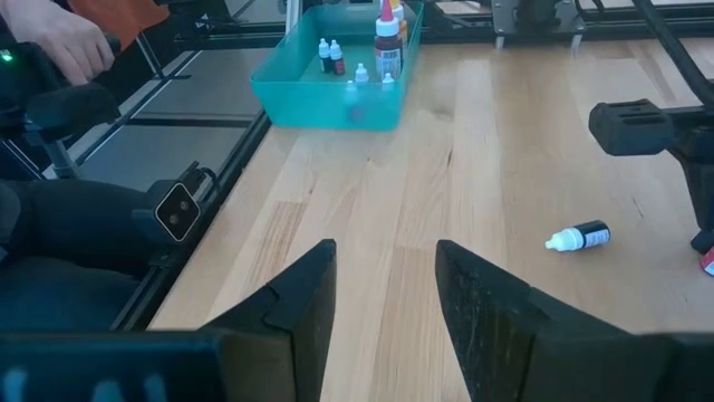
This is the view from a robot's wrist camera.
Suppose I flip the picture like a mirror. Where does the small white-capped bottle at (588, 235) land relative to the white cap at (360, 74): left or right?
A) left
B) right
A
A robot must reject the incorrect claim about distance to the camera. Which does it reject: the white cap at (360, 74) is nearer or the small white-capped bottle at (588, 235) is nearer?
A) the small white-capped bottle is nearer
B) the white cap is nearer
B
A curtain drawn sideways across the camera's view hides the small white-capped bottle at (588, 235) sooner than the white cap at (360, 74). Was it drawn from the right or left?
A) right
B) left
A
